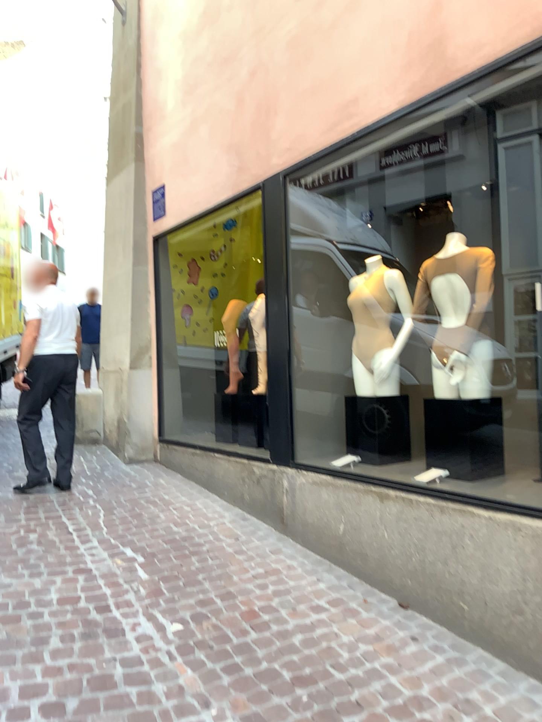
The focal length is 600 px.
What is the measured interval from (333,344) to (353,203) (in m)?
0.97

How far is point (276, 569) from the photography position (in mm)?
3201

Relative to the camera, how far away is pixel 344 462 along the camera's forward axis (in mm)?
3547

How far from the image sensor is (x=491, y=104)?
279 centimetres

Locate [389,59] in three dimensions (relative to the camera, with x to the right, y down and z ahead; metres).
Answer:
(0.57, -1.45, 2.90)

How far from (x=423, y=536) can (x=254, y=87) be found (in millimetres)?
2953

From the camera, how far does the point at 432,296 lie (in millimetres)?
3100

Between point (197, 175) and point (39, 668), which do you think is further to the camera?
point (197, 175)

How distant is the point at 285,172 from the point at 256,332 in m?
0.98

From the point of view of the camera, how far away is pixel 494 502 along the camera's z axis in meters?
2.53

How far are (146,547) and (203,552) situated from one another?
1.09 ft

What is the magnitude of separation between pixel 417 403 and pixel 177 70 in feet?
10.9

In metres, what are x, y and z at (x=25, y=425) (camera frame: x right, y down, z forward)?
(-1.77, 0.48, 4.31)

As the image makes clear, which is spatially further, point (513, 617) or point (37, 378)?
point (37, 378)

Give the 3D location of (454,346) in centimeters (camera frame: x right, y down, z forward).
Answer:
(90, -6, 297)

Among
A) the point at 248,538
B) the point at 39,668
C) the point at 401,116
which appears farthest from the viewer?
the point at 248,538

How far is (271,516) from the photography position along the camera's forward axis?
383cm

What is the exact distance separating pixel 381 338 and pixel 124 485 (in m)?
2.31

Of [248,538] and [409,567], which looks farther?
[248,538]

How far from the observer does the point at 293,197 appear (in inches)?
148

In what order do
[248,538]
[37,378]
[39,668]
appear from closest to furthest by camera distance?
[39,668], [248,538], [37,378]

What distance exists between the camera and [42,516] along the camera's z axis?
12.6ft

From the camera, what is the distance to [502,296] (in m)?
3.30
